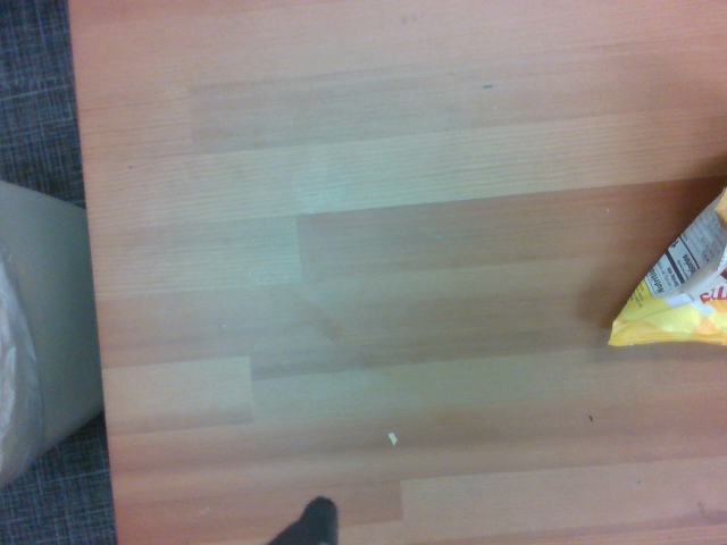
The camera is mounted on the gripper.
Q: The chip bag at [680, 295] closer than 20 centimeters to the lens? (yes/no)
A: no
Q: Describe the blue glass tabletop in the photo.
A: The tabletop isn't blue glass; it looks like light brown wood planks.
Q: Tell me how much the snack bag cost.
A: Can't tell from the photo.
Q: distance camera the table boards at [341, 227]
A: 41.7 centimeters
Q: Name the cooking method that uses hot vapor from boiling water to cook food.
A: Steaming
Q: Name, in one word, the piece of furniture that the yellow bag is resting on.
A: Table
